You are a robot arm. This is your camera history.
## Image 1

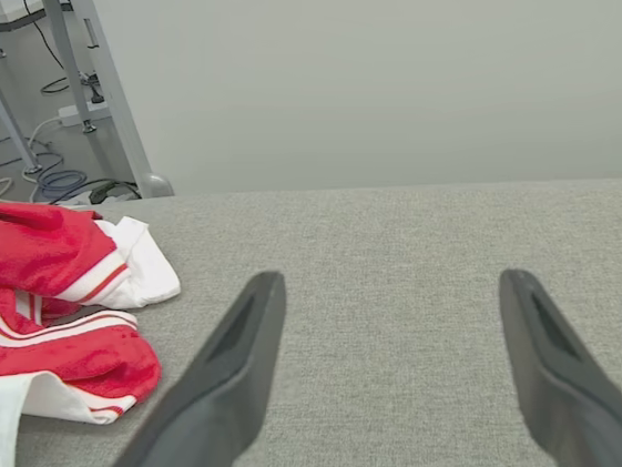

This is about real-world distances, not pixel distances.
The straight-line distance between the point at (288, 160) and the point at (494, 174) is 0.27 m.
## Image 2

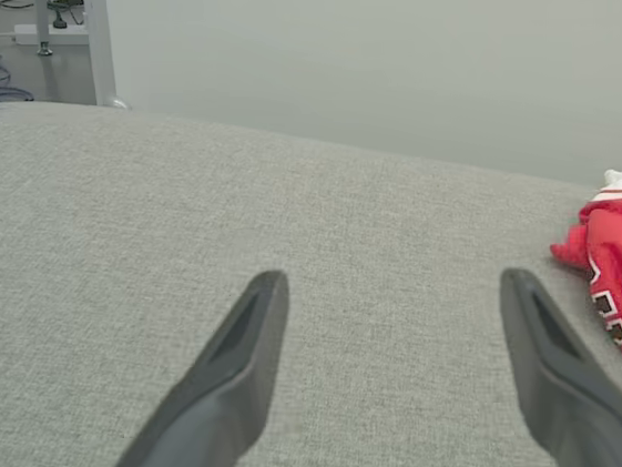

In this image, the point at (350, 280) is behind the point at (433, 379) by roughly 0.05 m.
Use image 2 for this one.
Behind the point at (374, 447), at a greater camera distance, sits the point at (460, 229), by 0.13 m.
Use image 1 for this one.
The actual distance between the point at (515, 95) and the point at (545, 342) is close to 0.61 m.
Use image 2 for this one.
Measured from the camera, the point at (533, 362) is 0.08 m away.
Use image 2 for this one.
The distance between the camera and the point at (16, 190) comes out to 0.34 m.
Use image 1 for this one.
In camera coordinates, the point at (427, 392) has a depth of 0.27 m.
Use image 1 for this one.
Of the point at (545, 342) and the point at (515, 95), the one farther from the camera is the point at (515, 95).
